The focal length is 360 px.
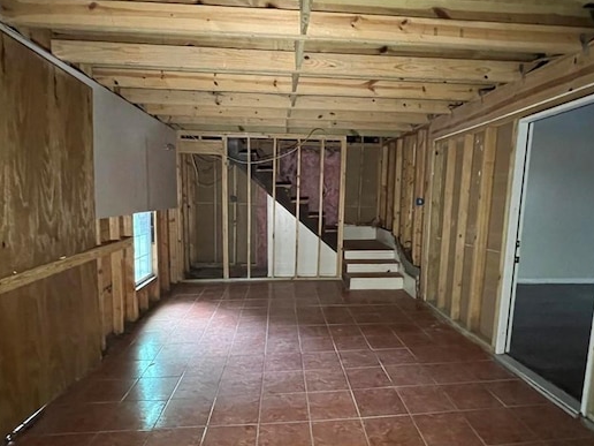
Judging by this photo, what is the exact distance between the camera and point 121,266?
3.64 metres

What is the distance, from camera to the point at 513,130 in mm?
3038

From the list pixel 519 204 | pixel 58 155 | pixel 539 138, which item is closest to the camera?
pixel 58 155

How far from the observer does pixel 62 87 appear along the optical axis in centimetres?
257

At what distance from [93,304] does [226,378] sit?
1.27m

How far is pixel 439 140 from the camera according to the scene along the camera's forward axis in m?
4.45

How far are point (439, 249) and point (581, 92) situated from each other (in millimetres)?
2470

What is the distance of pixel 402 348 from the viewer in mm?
3298

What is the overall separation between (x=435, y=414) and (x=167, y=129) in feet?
15.4

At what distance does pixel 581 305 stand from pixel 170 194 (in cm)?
570

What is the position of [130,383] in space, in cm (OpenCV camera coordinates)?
(-124, 120, 268)

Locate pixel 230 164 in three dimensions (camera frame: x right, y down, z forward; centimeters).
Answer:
(-109, -96, 611)

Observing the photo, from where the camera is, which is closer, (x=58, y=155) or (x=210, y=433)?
(x=210, y=433)

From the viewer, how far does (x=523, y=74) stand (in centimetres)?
290

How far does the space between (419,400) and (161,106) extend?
12.9 ft

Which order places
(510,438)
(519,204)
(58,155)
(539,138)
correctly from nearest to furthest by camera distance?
1. (510,438)
2. (58,155)
3. (519,204)
4. (539,138)

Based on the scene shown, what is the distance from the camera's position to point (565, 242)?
222 inches

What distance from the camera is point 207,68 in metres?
2.72

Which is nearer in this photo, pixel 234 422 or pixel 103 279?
pixel 234 422

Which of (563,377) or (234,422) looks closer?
(234,422)

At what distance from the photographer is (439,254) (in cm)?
455

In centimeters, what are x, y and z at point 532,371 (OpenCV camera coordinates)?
(189, 119, 281)

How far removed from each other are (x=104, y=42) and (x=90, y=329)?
2137 millimetres
